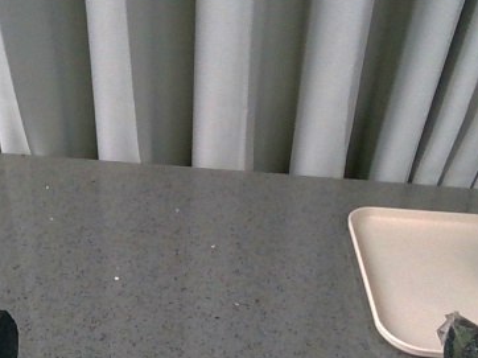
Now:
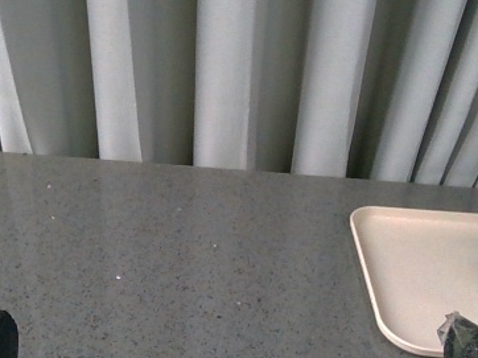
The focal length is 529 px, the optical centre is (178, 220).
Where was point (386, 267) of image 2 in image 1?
[384, 268]
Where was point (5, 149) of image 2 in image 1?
[4, 151]
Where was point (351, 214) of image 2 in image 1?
[349, 215]
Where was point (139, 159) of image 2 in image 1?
[137, 160]
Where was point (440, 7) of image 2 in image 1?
[437, 8]
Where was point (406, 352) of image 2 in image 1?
[404, 352]
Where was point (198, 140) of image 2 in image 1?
[197, 141]
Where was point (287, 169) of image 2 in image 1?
[285, 170]
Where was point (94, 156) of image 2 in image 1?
[93, 157]
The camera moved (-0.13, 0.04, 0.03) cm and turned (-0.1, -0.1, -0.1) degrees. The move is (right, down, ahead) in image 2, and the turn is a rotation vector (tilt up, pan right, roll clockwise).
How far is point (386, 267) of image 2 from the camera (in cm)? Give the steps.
In image 1: (384, 268)
Lens distortion: small
Without the rotation = (384, 268) rotated by (0.1, 0.1, 0.1) degrees = (385, 267)
Disparity in x = 385 − 386 = -1 px, too small to triangulate
Depth ≈ 52.0 cm
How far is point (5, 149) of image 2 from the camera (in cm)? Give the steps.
In image 1: (4, 151)
Lens distortion: small
Without the rotation = (4, 151) rotated by (0.1, 0.1, 0.1) degrees = (5, 150)
Disparity in y = 150 − 149 = 1 px, too small to triangulate
Depth ≈ 73.1 cm
